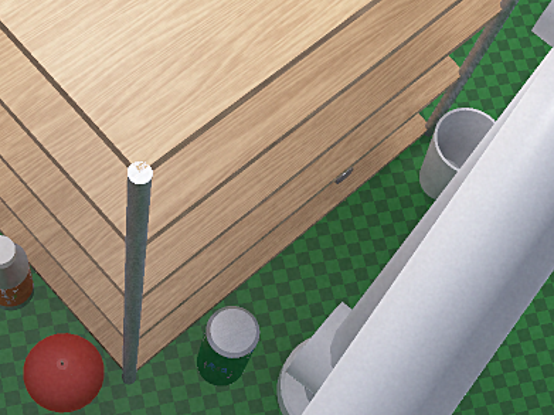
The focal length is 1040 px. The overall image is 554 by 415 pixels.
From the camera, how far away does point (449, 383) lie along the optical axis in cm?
55.5

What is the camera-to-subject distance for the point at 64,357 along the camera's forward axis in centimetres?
103.5

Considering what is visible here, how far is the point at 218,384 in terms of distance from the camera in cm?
111.2

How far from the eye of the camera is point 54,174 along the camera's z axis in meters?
0.895

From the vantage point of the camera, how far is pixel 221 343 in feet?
3.294

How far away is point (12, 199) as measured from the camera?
1.020m

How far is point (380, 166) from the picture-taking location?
1.241 m

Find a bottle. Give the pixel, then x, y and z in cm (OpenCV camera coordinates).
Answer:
(6, 274), at (-26.8, 6.6, 103.2)

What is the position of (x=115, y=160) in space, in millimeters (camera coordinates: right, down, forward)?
(-118, -34, 765)

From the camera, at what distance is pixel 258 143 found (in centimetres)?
78.8

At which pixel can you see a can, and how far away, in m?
[227,344], 1.004 m
